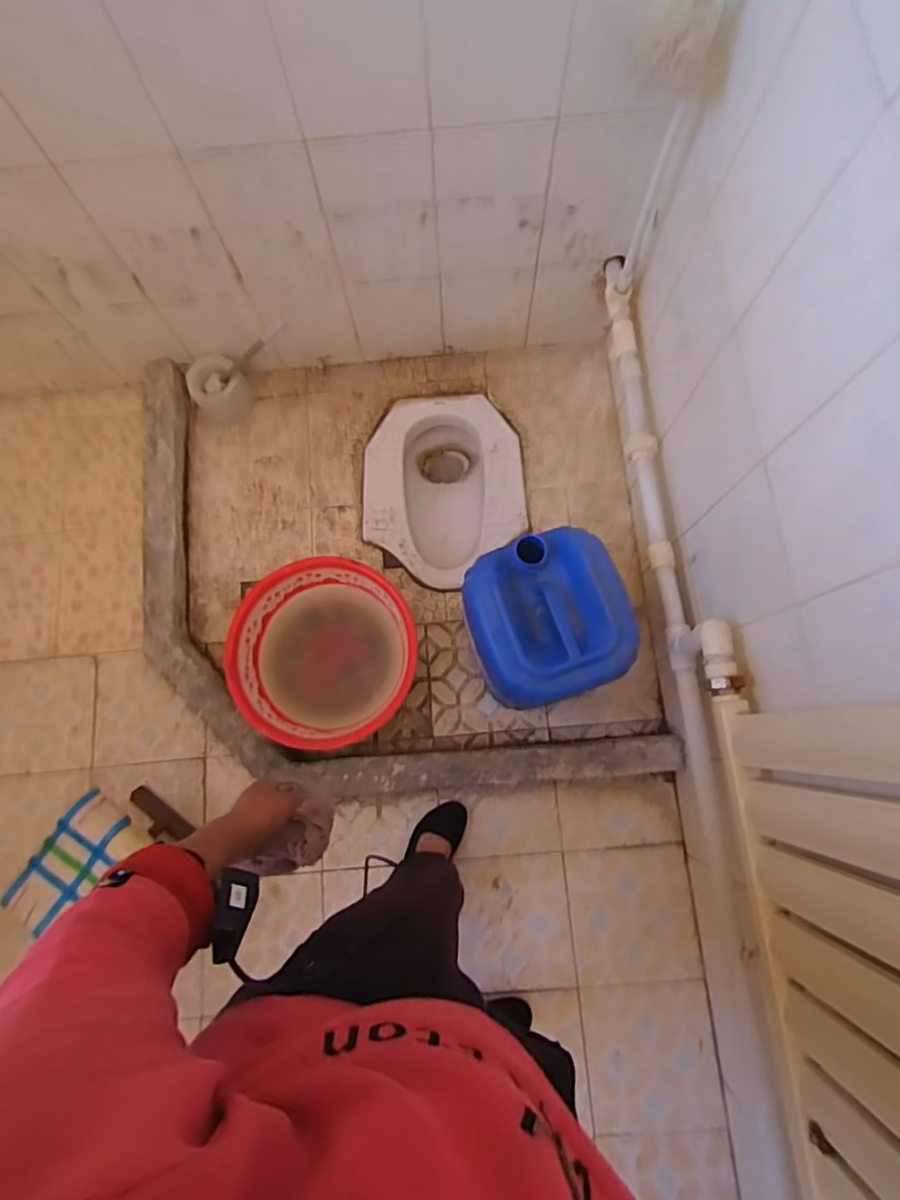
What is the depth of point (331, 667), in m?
1.145
